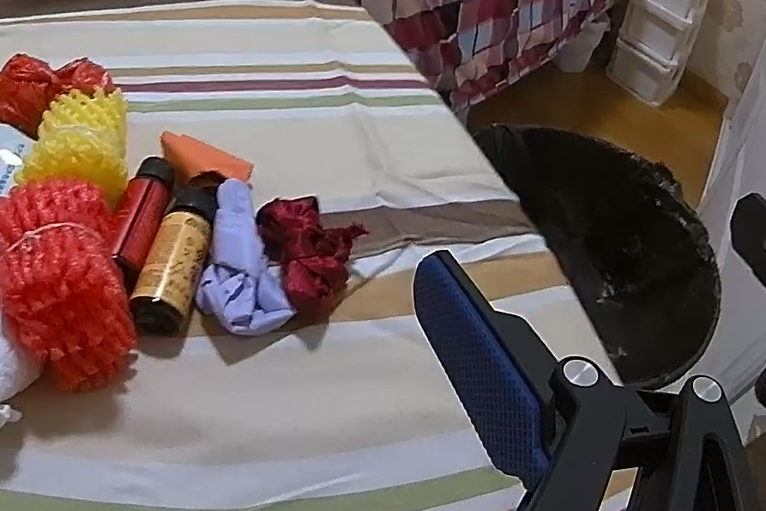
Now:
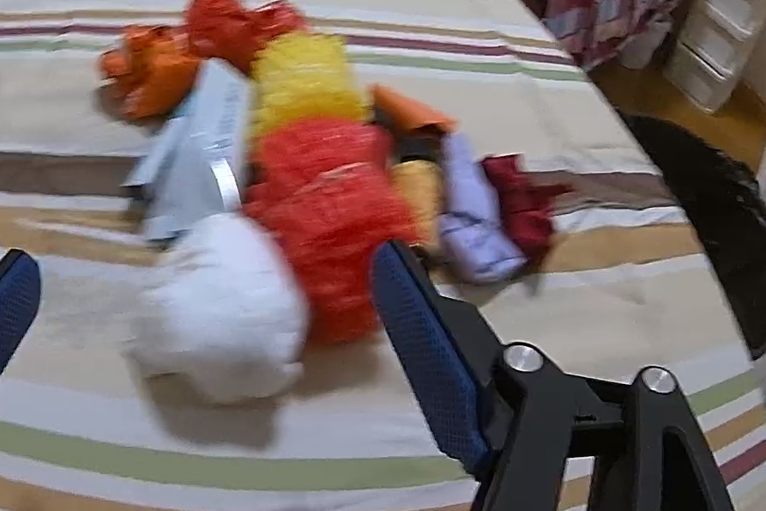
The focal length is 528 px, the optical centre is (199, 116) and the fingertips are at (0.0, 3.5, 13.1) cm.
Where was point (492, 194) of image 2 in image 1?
[257, 243]
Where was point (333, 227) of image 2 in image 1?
[19, 284]
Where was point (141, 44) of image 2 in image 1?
out of view
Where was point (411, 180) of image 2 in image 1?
[171, 231]
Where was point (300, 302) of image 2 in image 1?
[15, 350]
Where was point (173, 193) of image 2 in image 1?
out of view
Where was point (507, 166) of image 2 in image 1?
[299, 209]
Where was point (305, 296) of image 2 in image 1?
[20, 345]
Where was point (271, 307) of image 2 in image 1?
out of view
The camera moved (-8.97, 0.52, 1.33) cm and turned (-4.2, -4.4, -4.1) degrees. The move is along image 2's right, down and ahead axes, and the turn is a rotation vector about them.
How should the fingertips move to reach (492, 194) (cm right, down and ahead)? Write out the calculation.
Match in image 1: (257, 243)
Lens distortion: too large to triangulate
Depth ≈ 21.0 cm
Right of the camera ≈ 13.3 cm
Down from the camera ≈ 3.5 cm
Offset = (right, down, depth) − fingertips = (13.3, 3.5, 21.0) − (0.0, 3.5, 13.1) = (13.3, 0.0, 7.9) cm
If I closed now, would that point be between the fingertips? no
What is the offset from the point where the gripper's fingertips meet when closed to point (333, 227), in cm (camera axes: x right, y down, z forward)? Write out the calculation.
Match in image 1: (19, 284)
Lens distortion: large, but it has little effect on this depth
Without the rotation = (19, 284) rotated by (4.2, 4.4, 4.1) degrees = (57, 228)
Disparity in x = 57 − 333 = -276 px
Pixels from centre = 57 − 199 = -142 px
Depth = (focal length × move right − pixels from centre × move ahead) ÷ disparity = (528 × (-8.97) − (-142) × 1.33) ÷ (-276) = (-4736.16 − (-188.86)) ÷ (-276) = -4547.3 ÷ (-276) = 16.5 cm
Right of the camera ≈ 4.4 cm
Down from the camera ≈ 3.6 cm
Offset = (right, down, depth) − fingertips = (4.4, 3.6, 16.5) − (0.0, 3.5, 13.1) = (4.4, 0.1, 3.4) cm
If I closed now, would that point be between the fingertips? no
